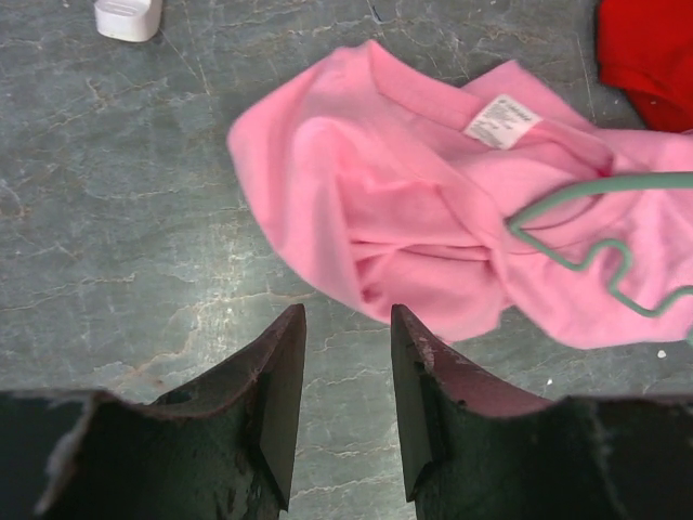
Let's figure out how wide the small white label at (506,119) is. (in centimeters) 3 centimeters wide.
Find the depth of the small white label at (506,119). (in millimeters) Close to 274 millimeters.
